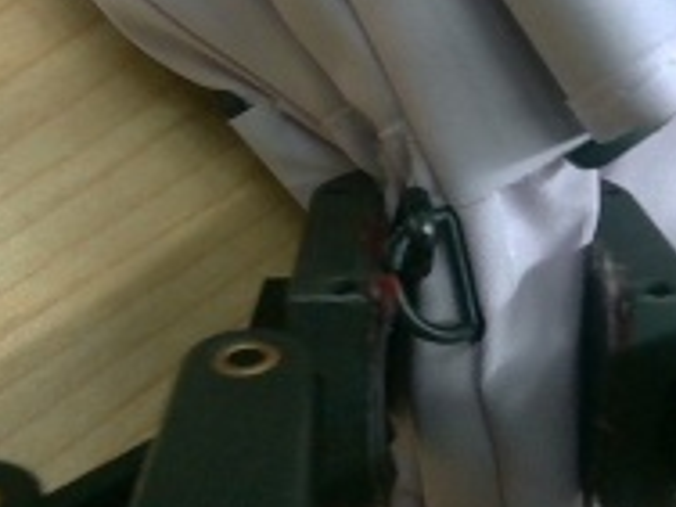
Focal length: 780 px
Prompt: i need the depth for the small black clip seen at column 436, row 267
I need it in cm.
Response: 8.3 cm.

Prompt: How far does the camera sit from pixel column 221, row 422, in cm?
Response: 6.4 cm.

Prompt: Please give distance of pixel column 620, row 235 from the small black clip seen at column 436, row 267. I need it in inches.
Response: 0.9 in.

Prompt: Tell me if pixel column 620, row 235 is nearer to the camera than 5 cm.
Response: No.

